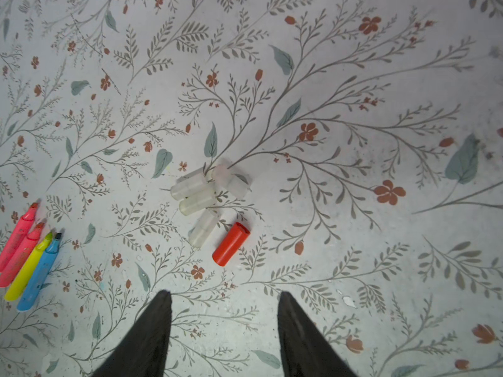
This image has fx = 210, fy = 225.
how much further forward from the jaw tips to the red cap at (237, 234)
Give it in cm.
8.6 centimeters
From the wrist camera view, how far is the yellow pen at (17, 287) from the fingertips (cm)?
35.5 centimeters
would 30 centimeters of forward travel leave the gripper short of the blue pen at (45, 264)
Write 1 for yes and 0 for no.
0
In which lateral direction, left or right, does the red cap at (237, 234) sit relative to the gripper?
right
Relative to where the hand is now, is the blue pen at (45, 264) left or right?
left
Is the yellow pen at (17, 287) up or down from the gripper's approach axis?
down
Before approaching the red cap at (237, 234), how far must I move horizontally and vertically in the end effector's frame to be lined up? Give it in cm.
1.4 centimeters to the right and 3.5 centimeters down
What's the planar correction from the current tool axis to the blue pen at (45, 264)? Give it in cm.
23.0 centimeters to the left and 12.4 centimeters down
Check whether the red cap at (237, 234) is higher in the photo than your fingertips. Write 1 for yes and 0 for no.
1
